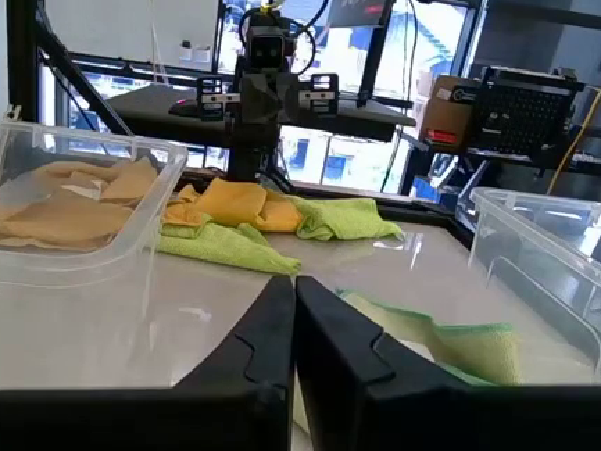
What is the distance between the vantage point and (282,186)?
2.560ft

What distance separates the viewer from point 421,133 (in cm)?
241.2

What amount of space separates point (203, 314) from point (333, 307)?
0.347 m

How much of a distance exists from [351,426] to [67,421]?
0.138 ft

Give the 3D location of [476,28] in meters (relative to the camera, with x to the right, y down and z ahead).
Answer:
(1.358, -1.534, 3.602)

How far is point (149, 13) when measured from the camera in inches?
121.69

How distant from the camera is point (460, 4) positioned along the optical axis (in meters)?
3.564

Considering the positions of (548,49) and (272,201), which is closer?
(272,201)

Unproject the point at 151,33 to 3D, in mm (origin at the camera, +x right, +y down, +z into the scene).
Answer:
(-1082, -1397, 3140)

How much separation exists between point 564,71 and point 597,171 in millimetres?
638

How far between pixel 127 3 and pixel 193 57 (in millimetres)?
594

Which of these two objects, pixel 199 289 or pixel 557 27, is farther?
pixel 557 27

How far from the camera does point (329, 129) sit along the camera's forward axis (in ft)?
3.618

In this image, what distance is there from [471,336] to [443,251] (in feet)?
1.091

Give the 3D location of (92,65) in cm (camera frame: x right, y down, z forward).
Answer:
(-157.0, -120.6, 321.0)

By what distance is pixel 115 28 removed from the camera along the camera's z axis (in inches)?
122.71

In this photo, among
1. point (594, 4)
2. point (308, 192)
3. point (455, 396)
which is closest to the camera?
point (455, 396)

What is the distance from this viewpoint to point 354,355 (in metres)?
0.068

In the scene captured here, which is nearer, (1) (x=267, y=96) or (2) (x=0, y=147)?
(2) (x=0, y=147)

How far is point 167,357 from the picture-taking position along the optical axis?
349 mm

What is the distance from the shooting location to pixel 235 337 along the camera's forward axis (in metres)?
0.072

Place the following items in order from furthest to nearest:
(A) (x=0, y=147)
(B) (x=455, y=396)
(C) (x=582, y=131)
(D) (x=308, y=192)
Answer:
(C) (x=582, y=131) → (D) (x=308, y=192) → (A) (x=0, y=147) → (B) (x=455, y=396)

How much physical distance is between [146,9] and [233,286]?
323.5 cm
